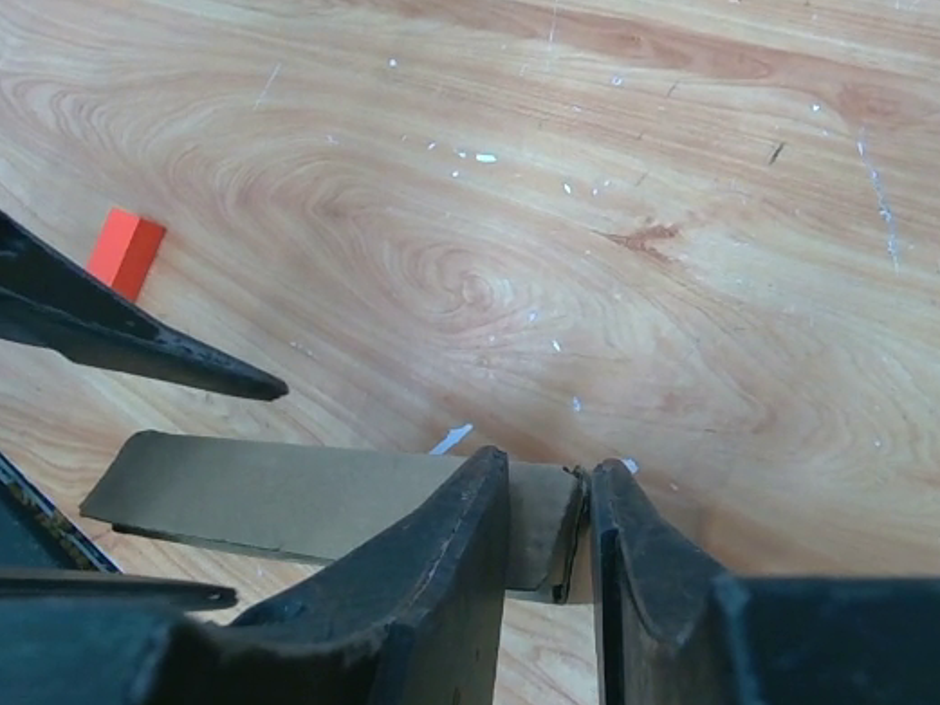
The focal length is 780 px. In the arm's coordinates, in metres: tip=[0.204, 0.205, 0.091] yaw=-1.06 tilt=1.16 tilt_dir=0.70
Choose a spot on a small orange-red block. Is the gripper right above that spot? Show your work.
Small orange-red block: at (123, 253)
Going straight down, the gripper lands at: (573, 473)
Error right in the image ≈ -0.251 m
Error up in the image ≈ 0.117 m
Image right, in the arm's axes = (cos(yaw), sin(yaw)) = (cos(-1.06), sin(-1.06)) = (0.489, -0.872)
Image up, in the arm's axes = (-sin(yaw), cos(yaw)) = (0.872, 0.489)
Move = error right * image right + error up * image up = -0.251 * (0.489, -0.872) + 0.117 * (0.872, 0.489) = (-0.021, 0.276) m
New position = tip + move = (0.204, 0.205) + (-0.021, 0.276) = (0.183, 0.481) m
Length of the move = sqrt((-0.021)^2 + 0.276^2) = 0.277 m
Lined up (within 0.02 m)? 0.277 >= 0.02, so no
